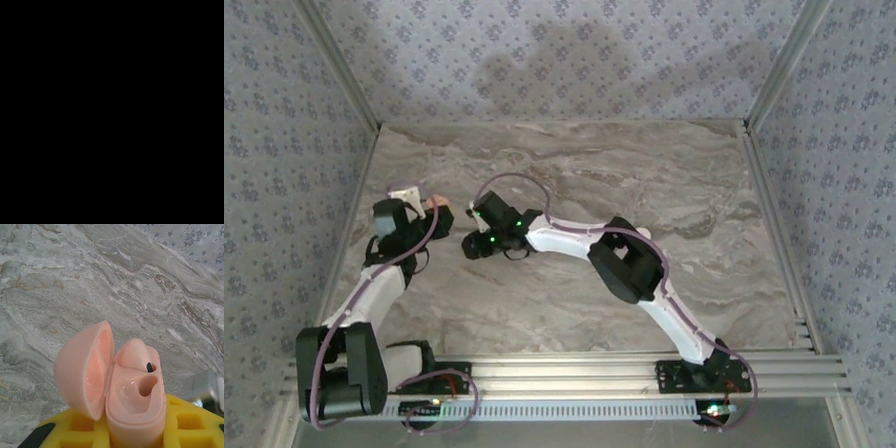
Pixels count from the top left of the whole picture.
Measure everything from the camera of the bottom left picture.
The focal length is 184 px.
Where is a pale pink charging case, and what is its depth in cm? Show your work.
Position in the image: (136, 411)
Edge pixels: (71, 338), (164, 427)
Size in the image = √((164 − 71)² + (427 − 338)²) = 129 px
True size ≈ 4.4 cm
Distance from the camera = focal length × true size ÷ size in the image = 184 × 4.4 ÷ 129 = 6.3 cm
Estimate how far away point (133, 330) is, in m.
0.280
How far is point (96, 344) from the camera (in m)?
0.067
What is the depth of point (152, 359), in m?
0.081
